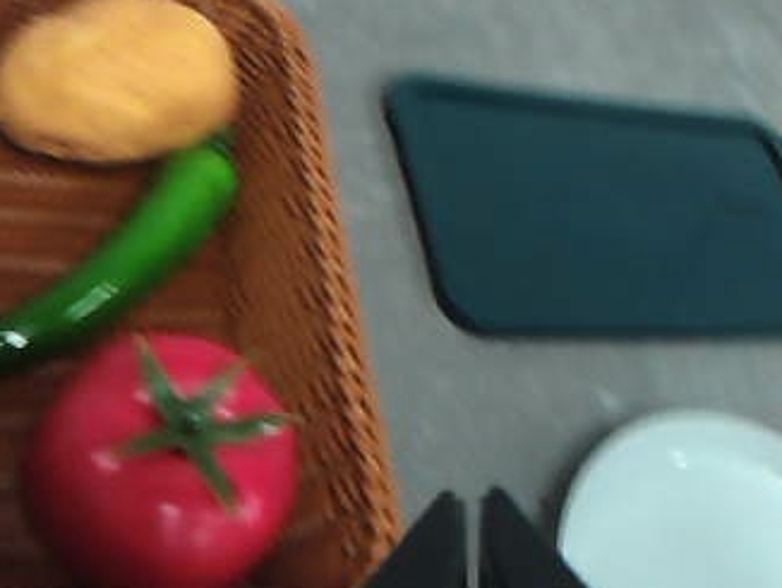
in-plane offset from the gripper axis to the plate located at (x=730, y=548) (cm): 11.0 to the right and 21.2 down
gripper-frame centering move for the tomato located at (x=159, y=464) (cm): 9.1 to the left and 9.3 down
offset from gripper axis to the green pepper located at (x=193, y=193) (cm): 11.0 to the left and 5.2 down
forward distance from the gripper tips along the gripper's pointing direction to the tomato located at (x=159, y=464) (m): 0.166
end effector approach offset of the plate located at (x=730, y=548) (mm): 295
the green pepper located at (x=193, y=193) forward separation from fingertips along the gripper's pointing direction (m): 0.298
